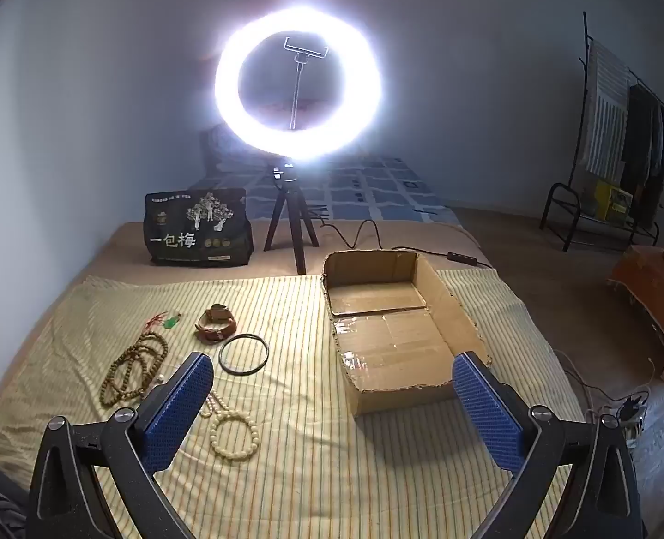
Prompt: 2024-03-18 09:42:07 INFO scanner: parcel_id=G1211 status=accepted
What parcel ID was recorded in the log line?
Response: The recorded parcel ID was G1211.

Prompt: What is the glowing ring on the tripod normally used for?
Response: Lighting photos or videos

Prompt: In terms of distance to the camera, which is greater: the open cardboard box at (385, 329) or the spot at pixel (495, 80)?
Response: spot at pixel (495, 80)

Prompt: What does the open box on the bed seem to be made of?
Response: Cardboard

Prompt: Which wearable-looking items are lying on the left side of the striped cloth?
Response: Brown beads, cream beads, a watch, a dark bangle

